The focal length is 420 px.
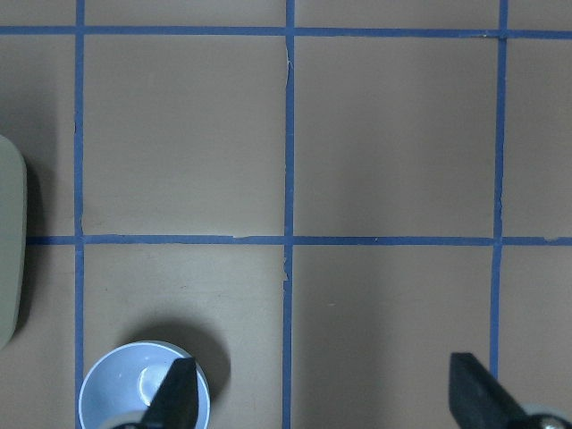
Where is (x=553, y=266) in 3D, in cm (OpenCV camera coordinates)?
(30.3, 6.2, 48.5)

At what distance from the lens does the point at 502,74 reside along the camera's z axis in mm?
467

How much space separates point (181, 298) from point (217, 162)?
6.42 inches

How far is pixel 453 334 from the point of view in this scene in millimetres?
491

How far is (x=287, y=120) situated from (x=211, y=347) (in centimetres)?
27.8

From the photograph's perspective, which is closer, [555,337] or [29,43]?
[29,43]

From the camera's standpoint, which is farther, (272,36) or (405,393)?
(405,393)

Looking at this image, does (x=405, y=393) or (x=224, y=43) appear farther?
(x=405, y=393)

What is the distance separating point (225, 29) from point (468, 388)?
442 millimetres

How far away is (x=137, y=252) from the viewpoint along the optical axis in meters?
0.482

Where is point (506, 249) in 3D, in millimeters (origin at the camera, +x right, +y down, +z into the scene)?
(246, 42, 483)

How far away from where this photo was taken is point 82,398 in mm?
439

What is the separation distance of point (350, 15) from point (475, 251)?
11.87 inches

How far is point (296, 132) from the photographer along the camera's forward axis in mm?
472

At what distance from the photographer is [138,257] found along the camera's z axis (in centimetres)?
48.3

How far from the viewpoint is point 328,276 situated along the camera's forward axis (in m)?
0.485

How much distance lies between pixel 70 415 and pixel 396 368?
15.57 inches

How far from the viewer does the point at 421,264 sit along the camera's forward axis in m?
0.484

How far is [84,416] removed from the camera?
0.443m

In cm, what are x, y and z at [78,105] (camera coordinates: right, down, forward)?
(-24.1, -12.0, 46.7)

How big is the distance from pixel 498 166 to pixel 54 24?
1.707 ft
